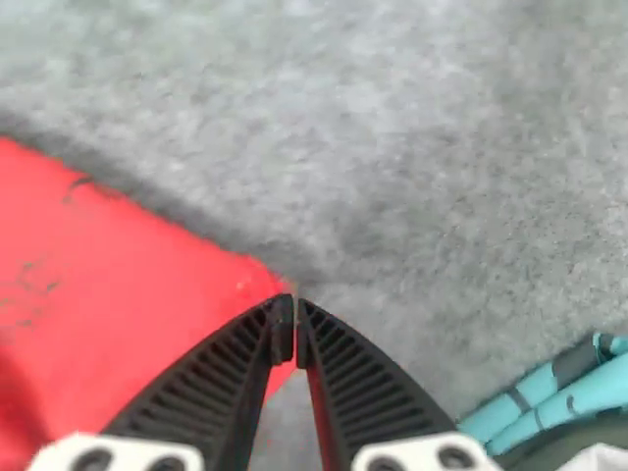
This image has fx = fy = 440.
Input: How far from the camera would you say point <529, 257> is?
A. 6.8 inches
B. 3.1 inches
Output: A. 6.8 inches
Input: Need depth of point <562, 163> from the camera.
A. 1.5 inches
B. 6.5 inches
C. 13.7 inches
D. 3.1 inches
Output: B. 6.5 inches
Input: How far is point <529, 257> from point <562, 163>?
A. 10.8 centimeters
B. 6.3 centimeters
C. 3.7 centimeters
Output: C. 3.7 centimeters
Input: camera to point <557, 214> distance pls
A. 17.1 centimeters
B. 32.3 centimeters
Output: A. 17.1 centimeters
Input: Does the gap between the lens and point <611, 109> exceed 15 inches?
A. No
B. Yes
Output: A. No
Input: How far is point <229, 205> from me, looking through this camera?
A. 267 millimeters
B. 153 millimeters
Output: B. 153 millimeters
